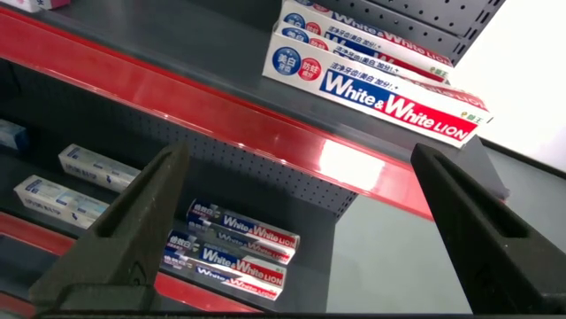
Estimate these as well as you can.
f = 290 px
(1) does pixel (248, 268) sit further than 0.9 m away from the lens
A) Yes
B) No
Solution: B
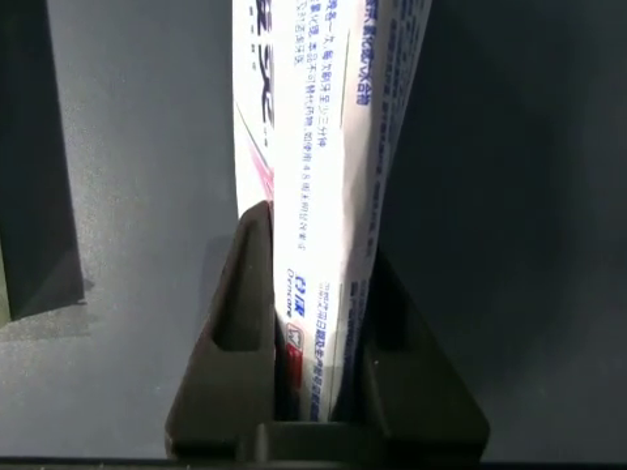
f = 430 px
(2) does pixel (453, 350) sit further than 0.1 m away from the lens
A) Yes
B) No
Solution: A
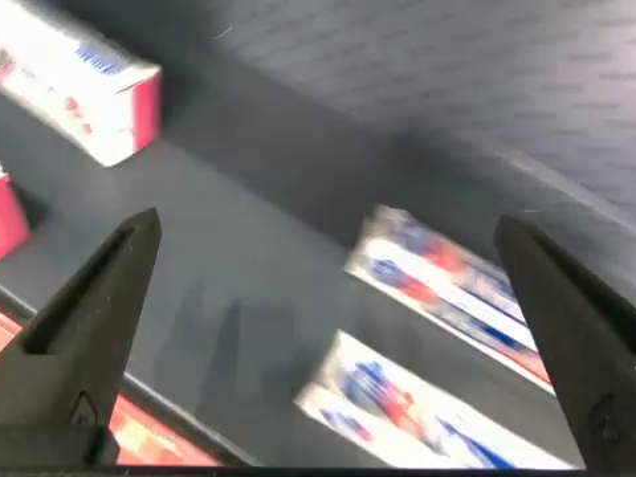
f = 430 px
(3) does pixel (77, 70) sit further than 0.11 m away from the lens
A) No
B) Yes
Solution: B
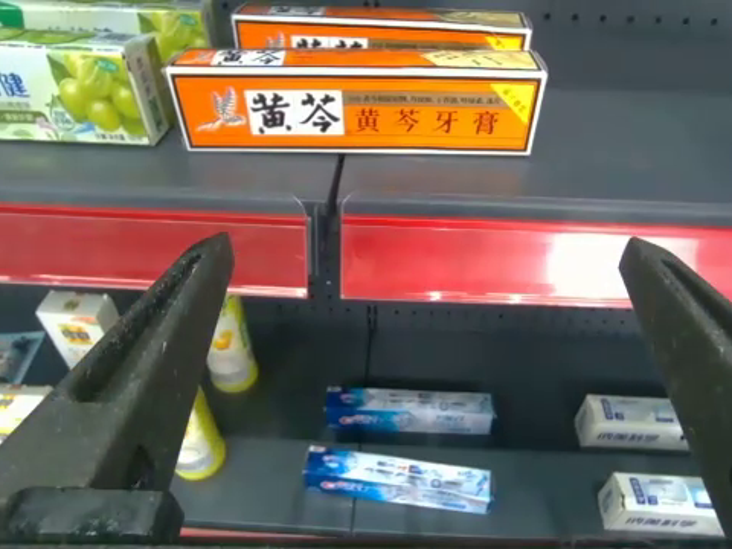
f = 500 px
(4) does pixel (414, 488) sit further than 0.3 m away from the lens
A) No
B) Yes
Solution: B
